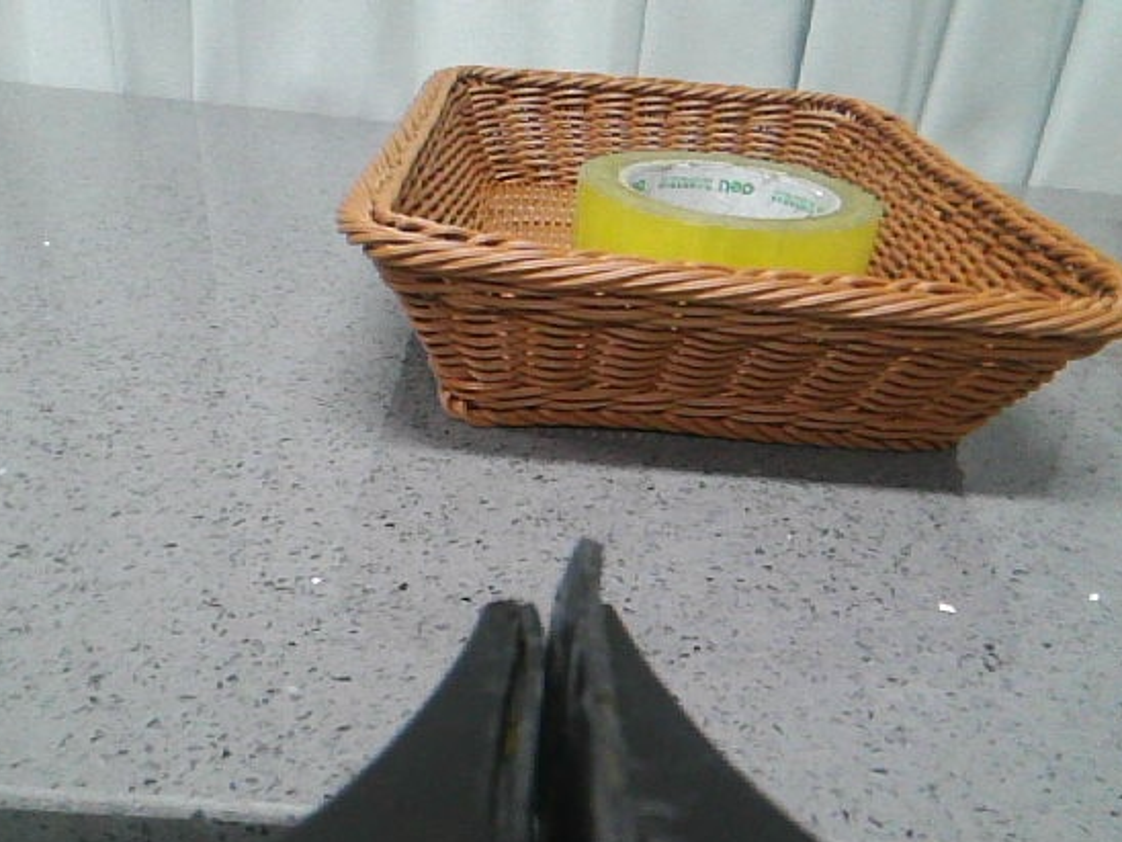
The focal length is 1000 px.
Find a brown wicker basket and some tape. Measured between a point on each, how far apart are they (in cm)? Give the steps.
Brown wicker basket: at (977, 298), depth ≈ 27.2 cm
Tape: at (654, 220), depth ≈ 32.7 cm
Offset across the image ≈ 8.8 cm
Depth offset = 32.7 - 27.2 = 5.5 cm
Total distance = √(offset across the image² + depth offset²) = √(8.8² + 5.5²) = 10.4 cm
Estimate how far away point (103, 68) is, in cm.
71.2
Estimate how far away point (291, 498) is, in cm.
27.3
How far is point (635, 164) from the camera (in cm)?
38.8
